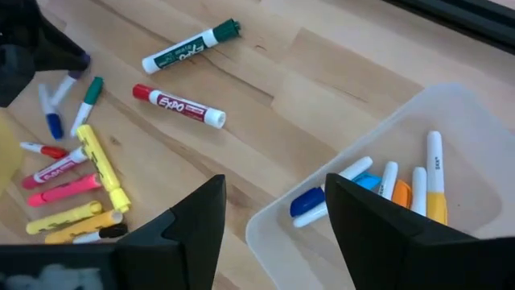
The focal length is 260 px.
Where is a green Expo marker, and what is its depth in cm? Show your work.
Pixel: (224, 32)
Opposite edges: (143, 66), (239, 25)
Size in pixels = sqrt((239 - 143)^2 + (66 - 25)^2) = 104 px
True size ≈ 11.9 cm
Depth = focal length * true size / size in pixels = 260 * 11.9 / 104 = 29.8 cm
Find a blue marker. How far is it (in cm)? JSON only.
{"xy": [49, 109], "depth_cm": 36.6}
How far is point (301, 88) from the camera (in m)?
0.260
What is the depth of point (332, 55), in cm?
25.2
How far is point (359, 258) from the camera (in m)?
0.080
